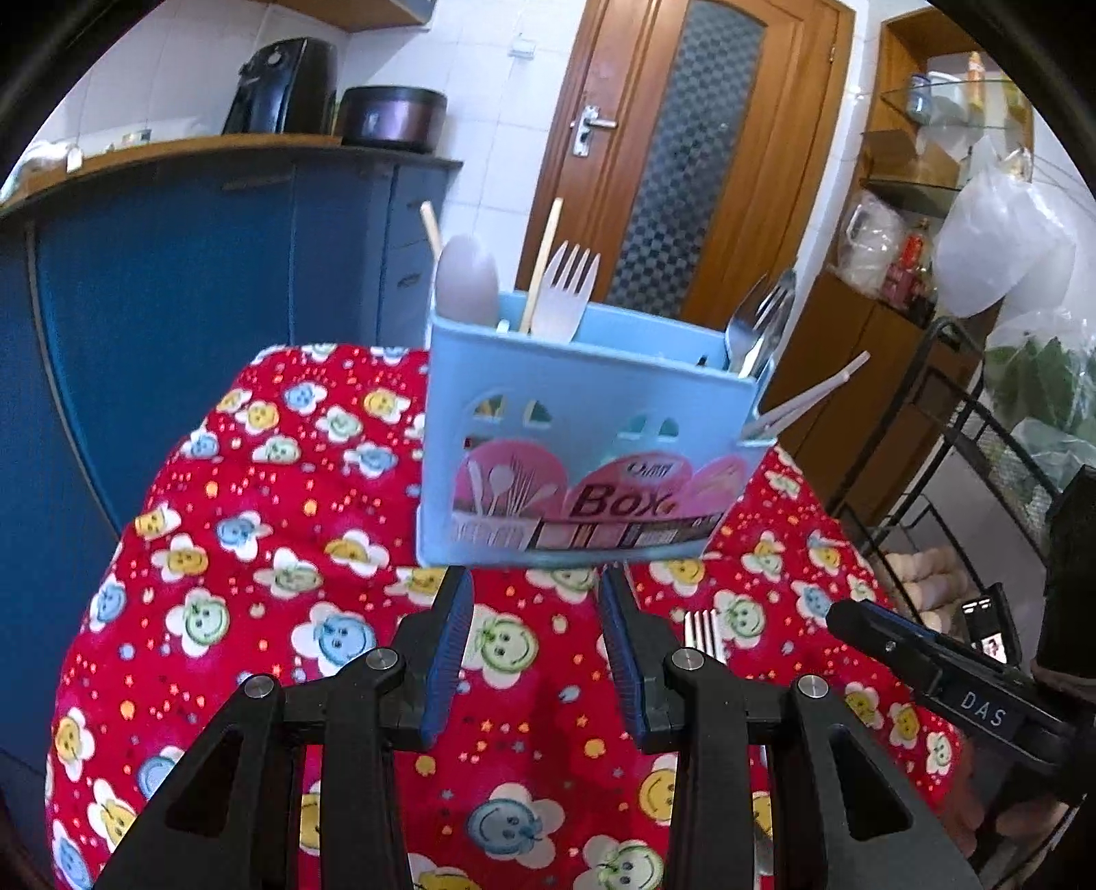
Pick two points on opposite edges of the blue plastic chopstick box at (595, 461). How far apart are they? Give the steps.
True span ~ 13.9 cm
Edges: (588, 564), (607, 306)
Span in pixels = sqrt((607 - 588)**2 + (564 - 306)**2) = 259 px
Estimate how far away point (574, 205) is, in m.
1.108
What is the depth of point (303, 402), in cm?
31.1
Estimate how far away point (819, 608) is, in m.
0.237
